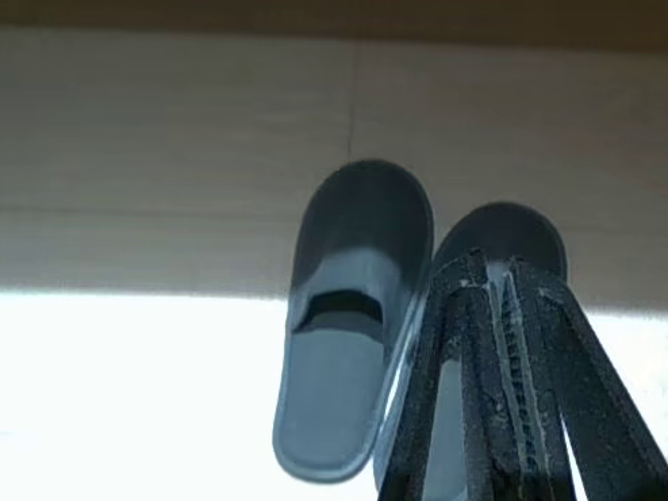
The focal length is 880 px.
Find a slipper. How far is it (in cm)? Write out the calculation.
Position in the image: (363, 248)
Edge pixels: (330, 480), (375, 160)
Span in pixels = √((375 − 330)² + (480 − 160)²) = 323 px
Physical span ≈ 26.8 cm
Depth = focal length × physical span ÷ span in pixels = 880 × 26.8 ÷ 323 = 73.0 cm
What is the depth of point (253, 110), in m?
0.793
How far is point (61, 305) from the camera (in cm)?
71.8
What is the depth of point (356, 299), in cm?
68.1
